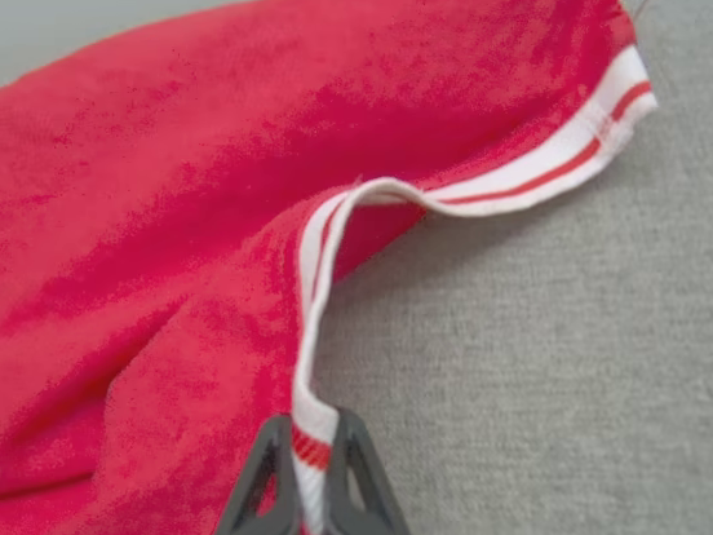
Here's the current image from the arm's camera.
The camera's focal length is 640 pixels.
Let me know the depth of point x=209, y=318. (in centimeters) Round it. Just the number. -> 12
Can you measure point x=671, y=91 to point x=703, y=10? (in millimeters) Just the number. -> 55
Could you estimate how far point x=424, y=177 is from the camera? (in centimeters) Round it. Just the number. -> 16
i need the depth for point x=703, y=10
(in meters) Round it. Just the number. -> 0.23
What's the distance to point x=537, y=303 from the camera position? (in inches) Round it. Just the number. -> 5
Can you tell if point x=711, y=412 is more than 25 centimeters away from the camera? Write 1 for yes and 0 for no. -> 0
